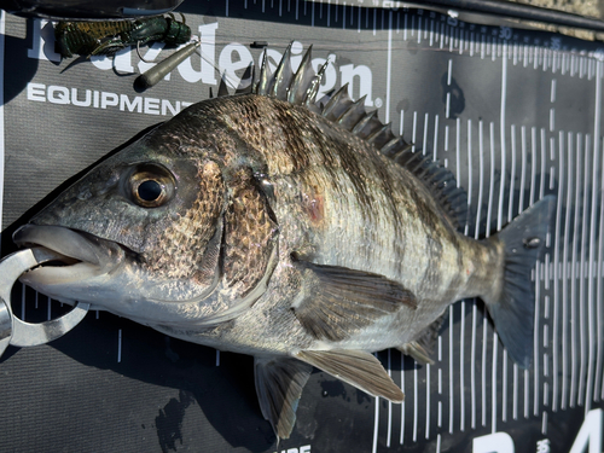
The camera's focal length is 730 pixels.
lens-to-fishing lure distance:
20.7 inches.
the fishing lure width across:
0.8 inches.
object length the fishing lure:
3.7 inches.
